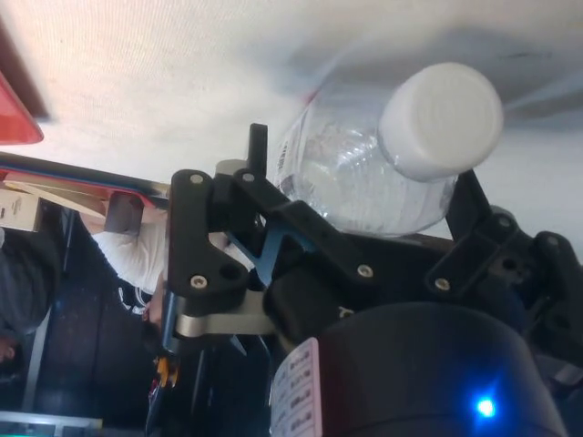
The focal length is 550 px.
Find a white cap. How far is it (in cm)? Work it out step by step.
Pixel: (440, 120)
Opposite edges: (410, 77), (471, 168)
Size in pixels = √((471 − 410)² + (168 − 77)²) = 110 px
True size ≈ 3.4 cm
Depth = focal length × true size ÷ size in pixels = 550 × 3.4 ÷ 110 = 17.0 cm
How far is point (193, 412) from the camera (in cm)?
494.2
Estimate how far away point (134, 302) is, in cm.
226.7
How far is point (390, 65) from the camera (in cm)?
20.6
